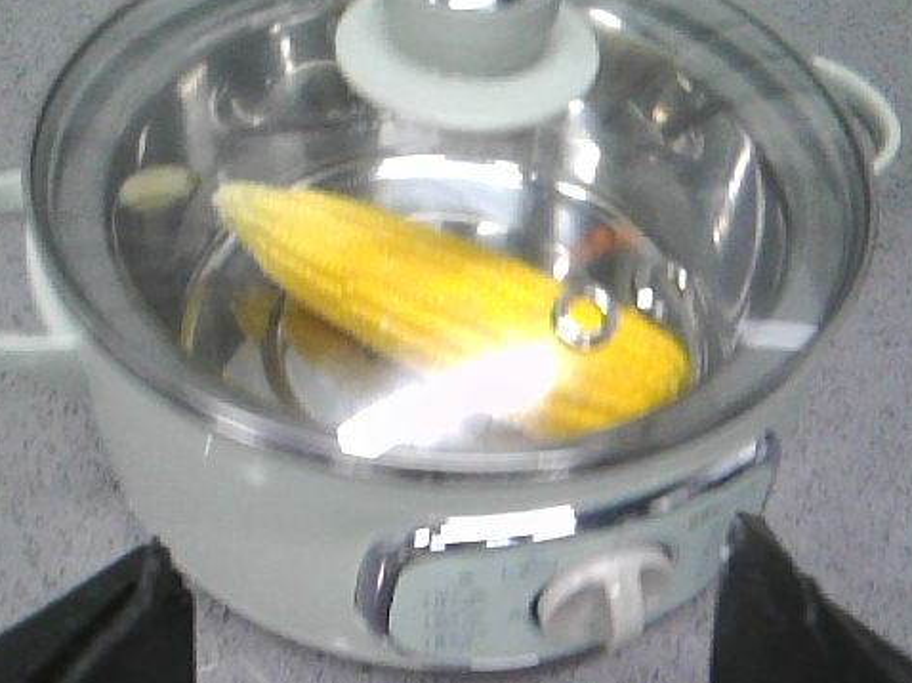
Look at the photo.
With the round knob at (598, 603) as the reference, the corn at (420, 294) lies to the left in the picture.
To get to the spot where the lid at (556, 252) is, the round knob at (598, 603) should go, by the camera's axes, 0 centimetres to the left, 11 centimetres up and 11 centimetres forward.
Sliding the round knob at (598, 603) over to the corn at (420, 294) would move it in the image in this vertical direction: up.
